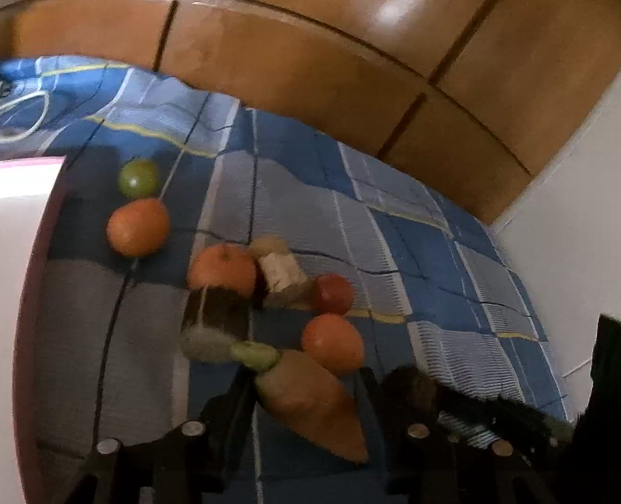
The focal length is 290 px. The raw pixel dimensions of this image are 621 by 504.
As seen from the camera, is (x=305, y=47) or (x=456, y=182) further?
(x=456, y=182)

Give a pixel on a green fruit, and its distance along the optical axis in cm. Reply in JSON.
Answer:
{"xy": [138, 178], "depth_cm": 17.8}

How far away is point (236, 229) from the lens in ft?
0.704

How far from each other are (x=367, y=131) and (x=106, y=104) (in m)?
0.388

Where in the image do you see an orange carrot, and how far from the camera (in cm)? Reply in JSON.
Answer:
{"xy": [306, 397], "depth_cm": 9.8}

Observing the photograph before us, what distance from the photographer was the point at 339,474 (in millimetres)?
120

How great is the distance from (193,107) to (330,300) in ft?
0.855

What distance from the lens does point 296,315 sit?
186mm

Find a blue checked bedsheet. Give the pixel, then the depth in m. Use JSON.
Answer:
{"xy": [425, 269], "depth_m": 0.292}

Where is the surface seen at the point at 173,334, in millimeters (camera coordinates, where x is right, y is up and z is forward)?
(-73, -42, 139)

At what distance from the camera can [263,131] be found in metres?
0.336

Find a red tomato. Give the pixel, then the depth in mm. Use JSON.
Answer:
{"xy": [332, 294], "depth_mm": 190}

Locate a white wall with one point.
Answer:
[601, 179]

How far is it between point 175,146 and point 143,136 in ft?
0.113

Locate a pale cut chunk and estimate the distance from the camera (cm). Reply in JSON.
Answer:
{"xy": [281, 272], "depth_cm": 17.1}

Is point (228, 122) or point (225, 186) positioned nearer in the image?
point (225, 186)

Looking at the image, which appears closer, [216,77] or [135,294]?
[135,294]

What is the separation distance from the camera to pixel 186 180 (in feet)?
0.755

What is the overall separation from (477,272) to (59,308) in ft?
1.520

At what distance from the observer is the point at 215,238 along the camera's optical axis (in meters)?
0.201

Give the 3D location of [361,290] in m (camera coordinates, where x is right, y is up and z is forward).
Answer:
(0.041, -0.030, 0.231)

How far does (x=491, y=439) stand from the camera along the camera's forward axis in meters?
0.174

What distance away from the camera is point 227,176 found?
0.249 m
